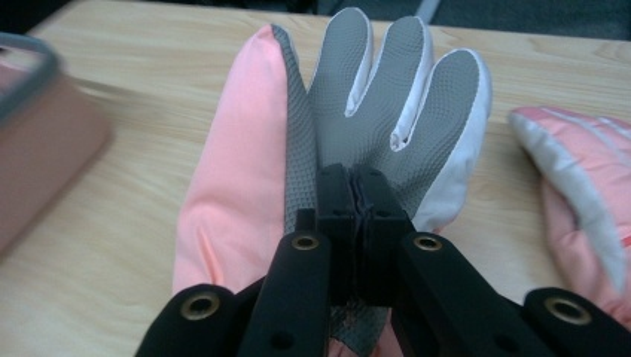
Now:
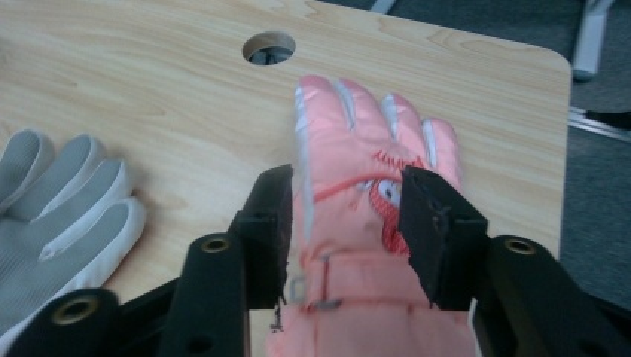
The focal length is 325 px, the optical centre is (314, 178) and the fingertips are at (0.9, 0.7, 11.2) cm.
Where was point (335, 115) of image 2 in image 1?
[603, 148]
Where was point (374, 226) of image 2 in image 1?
out of view
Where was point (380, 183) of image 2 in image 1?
out of view
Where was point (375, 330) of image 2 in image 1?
out of view
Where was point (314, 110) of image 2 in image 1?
[577, 145]
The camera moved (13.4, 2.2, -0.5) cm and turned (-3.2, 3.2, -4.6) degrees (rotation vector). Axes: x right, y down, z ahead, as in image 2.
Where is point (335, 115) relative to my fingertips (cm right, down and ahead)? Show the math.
Match in image 1: (603, 148)
Lens distortion: small
Without the rotation = (603, 148) rotated by (3.2, -3.2, 4.6) degrees = (575, 153)
Parallax in x = 575 - 335 = 240 px
Pixels from centre = 575 - 314 = 261 px
Depth = (focal length * move right - pixels from centre * move ahead) / parallax = (325 * 13.4 - 261 * (-0.5)) / 240 = (4355 - (-130.5)) / 240 = 4485.5 / 240 = 18.7 cm
Right of the camera = (x - centre x) * depth / focal length = (335 - 314) * 18.7 / 325 = 1.2 cm
Down from the camera = (y - centre y) * depth / focal length = (115 - 178) * 18.7 / 325 = -3.6 cm
From the fingertips = (right, down, depth) - fingertips = (1.2, -3.6, 18.7) - (0.9, 0.7, 11.2) = (0.3, -4.3, 7.5) cm
Would closing now pinch that exact spot? no
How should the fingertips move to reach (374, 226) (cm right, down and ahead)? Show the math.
Match in image 1: out of view, so can't triangulate
Depth by eye: about 13.4 cm
Right of the camera = (x - centre x) * depth / focal length = (374 - 314) * 13.4 / 325 = 2.5 cm
Down from the camera = (y - centre y) * depth / focal length = (226 - 178) * 13.4 / 325 = 2.0 cm
From the fingertips = (right, down, depth) - fingertips = (2.5, 2.0, 13.4) - (0.9, 0.7, 11.2) = (1.6, 1.3, 2.2) cm
Would closing now pinch that exact spot? no
